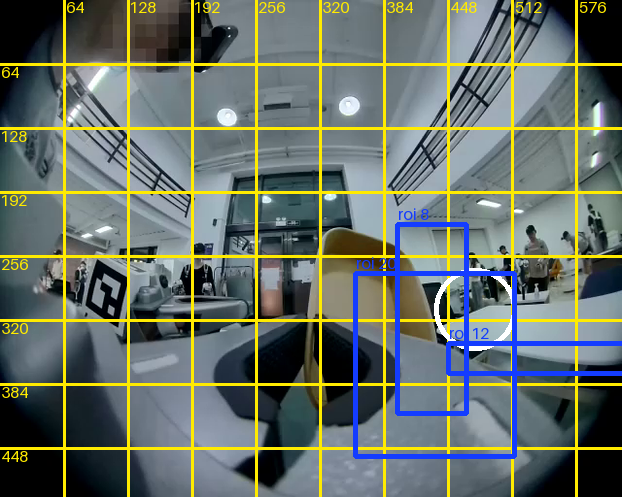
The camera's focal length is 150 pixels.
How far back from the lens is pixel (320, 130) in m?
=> about 3.52 m
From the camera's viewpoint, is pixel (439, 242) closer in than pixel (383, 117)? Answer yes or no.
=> no
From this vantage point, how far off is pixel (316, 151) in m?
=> about 3.54 m
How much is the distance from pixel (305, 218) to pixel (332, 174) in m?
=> about 1.62 m
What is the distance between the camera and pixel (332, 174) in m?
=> about 4.03 m
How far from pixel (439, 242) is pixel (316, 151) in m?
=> about 4.06 m
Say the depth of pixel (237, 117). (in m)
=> about 2.73 m
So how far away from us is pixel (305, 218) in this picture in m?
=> about 3.73 m
